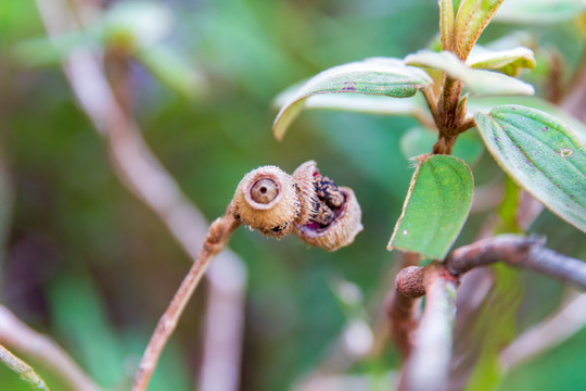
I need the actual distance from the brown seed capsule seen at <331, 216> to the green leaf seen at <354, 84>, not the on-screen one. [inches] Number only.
0.7

